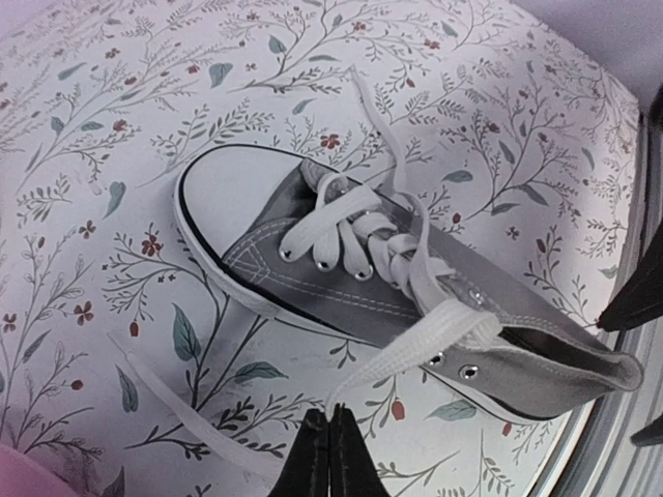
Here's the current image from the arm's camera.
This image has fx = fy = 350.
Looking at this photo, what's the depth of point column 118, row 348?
16cm or so.
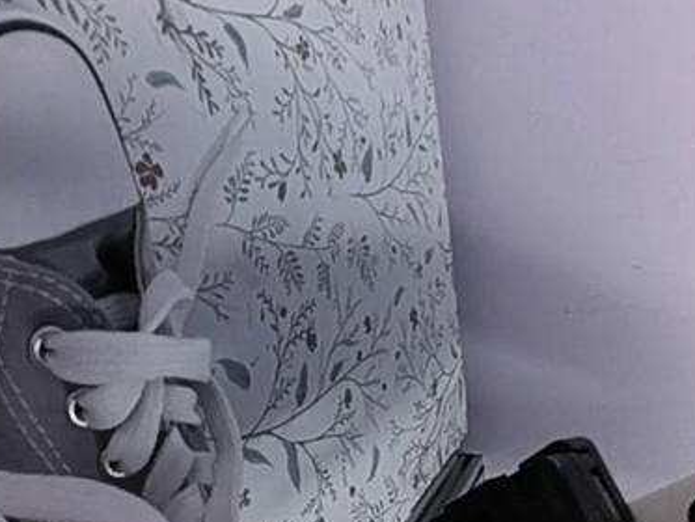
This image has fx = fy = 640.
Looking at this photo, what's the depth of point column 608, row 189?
61cm or so.
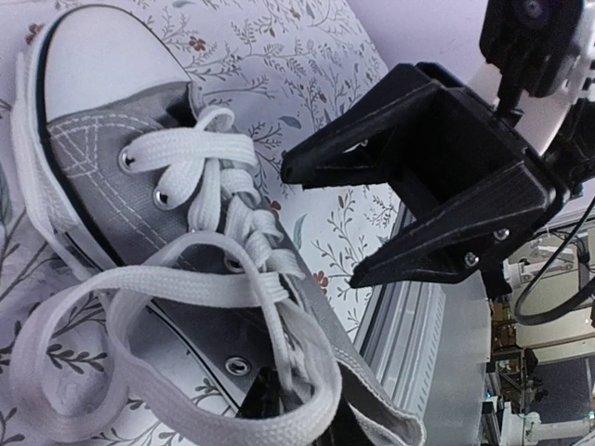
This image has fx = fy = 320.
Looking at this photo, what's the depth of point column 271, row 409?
7cm or so.
